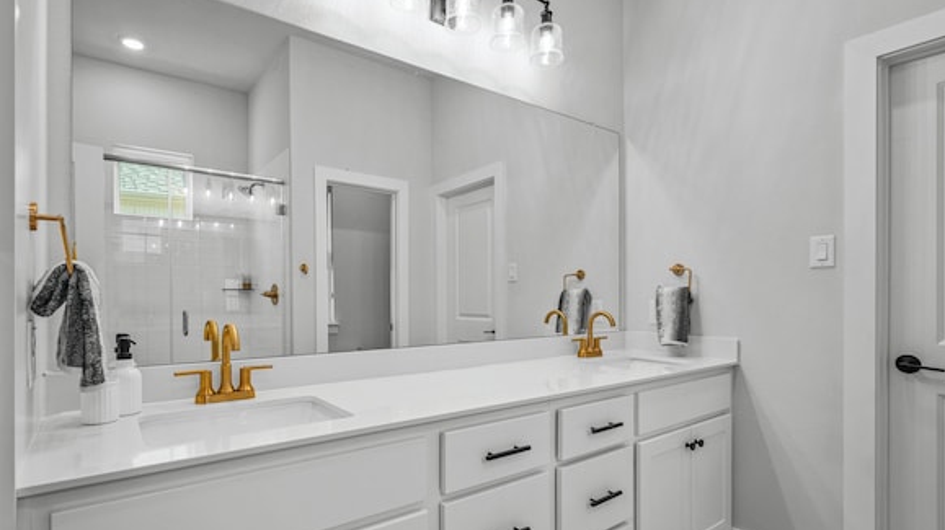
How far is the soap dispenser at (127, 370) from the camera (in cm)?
116.1
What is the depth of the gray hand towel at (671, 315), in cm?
216.2
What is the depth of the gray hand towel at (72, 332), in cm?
96.6
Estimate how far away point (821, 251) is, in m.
1.846
